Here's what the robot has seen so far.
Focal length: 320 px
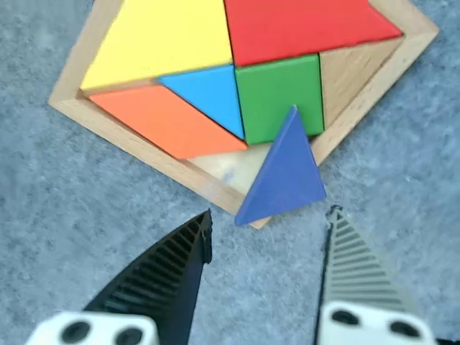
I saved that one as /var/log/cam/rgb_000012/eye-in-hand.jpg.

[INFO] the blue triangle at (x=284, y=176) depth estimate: 0.150 metres
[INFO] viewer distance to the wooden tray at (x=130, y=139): 0.156 metres
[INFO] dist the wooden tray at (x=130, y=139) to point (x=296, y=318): 0.150 metres
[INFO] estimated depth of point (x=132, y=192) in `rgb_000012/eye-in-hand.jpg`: 0.173 metres
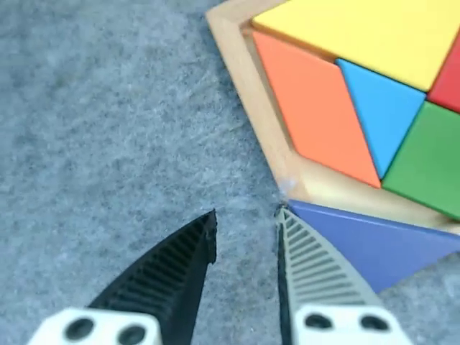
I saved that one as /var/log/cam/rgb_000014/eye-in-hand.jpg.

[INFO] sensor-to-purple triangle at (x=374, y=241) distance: 0.130 metres
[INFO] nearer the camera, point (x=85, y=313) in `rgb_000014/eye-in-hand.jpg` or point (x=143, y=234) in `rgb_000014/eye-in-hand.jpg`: point (x=85, y=313) in `rgb_000014/eye-in-hand.jpg`
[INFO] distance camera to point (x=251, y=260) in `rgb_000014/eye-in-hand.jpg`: 0.146 metres
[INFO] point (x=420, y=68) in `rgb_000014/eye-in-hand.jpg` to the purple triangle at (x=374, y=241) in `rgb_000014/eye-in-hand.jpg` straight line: 0.068 metres
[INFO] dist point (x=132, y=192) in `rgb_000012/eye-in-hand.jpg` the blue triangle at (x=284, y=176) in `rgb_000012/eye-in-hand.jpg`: 0.081 metres
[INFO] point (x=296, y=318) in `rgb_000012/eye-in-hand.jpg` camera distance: 0.206 metres
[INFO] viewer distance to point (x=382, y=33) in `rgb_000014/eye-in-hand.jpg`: 0.121 metres
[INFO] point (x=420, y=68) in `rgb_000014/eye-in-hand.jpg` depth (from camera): 0.121 metres
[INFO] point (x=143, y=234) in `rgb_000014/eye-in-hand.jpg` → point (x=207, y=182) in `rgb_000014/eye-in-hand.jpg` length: 0.038 metres
